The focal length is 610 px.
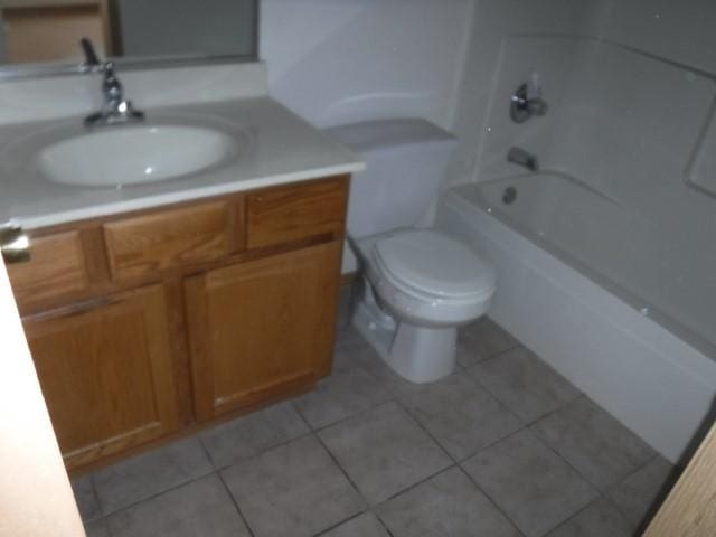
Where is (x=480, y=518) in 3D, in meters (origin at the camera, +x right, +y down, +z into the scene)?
(0.32, 0.65, 1.60)

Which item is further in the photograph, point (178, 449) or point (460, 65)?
point (460, 65)

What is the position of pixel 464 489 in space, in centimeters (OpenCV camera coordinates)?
(29, 60, 168)

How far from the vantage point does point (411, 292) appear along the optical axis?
1771 millimetres

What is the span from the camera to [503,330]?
2.29m

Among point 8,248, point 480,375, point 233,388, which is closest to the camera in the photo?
point 8,248

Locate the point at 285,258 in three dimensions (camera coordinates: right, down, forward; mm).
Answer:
(-178, -23, 1514)

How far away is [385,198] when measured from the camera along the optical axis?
77.6 inches

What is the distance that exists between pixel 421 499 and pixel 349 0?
1.42 m

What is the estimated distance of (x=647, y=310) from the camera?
70.4 inches

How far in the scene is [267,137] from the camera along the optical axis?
1.52 m

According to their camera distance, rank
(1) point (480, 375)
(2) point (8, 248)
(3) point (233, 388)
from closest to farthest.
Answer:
1. (2) point (8, 248)
2. (3) point (233, 388)
3. (1) point (480, 375)

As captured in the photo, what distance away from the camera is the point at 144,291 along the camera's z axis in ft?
4.41

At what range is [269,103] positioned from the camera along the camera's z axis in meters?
1.73

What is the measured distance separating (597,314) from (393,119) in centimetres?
91

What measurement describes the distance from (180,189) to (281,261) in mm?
346

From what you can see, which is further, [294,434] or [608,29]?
[608,29]

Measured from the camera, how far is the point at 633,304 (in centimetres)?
181

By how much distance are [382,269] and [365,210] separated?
0.23m

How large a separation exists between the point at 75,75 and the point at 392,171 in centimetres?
91

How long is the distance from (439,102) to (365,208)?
52cm

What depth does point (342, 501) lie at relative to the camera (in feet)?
5.28
